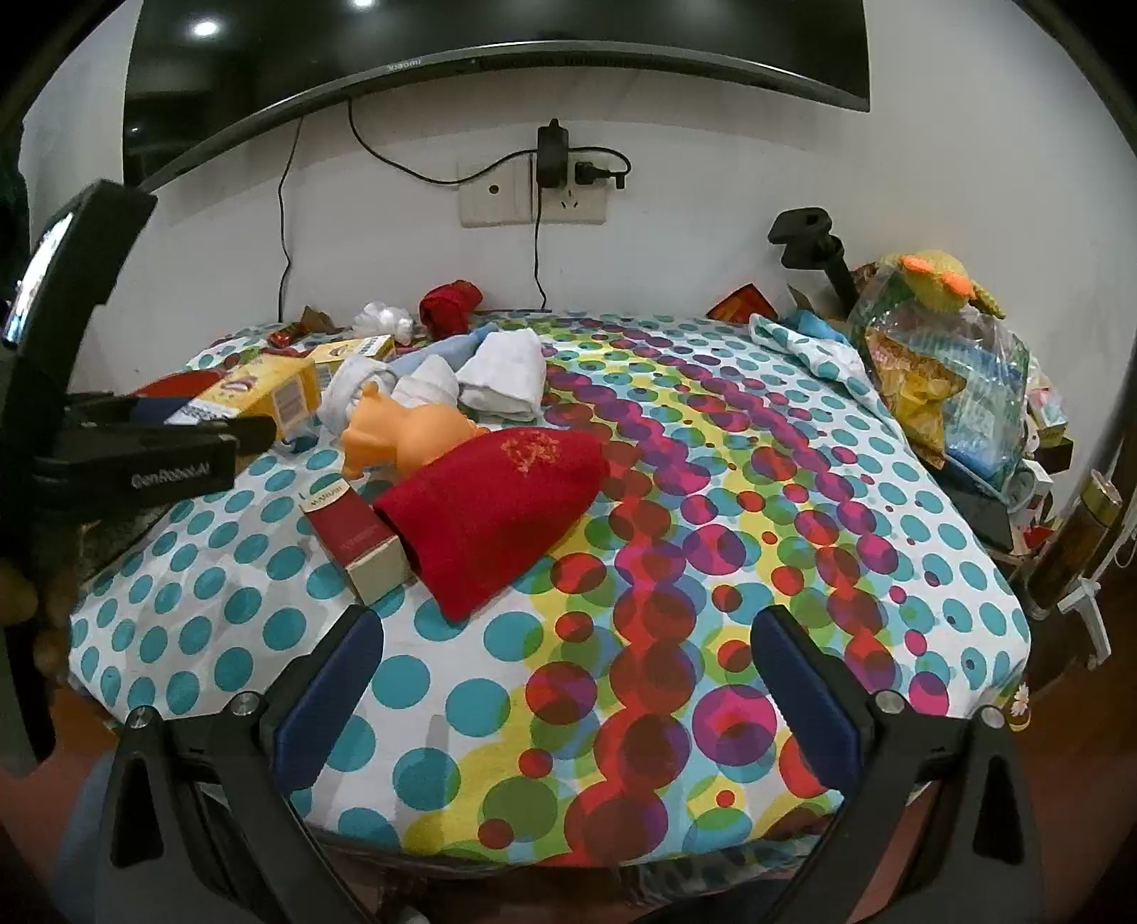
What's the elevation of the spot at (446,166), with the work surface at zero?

0.195 m

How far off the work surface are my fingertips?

0.046 m

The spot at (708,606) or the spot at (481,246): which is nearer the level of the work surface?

the spot at (708,606)

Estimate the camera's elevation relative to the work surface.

0.155 m

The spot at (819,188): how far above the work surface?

0.199 m

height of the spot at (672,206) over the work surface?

0.140 m

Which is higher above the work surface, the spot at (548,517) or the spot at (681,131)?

the spot at (681,131)

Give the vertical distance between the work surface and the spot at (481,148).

0.213 m

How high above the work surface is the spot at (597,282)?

0.040 m

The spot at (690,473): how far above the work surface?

0.000 m

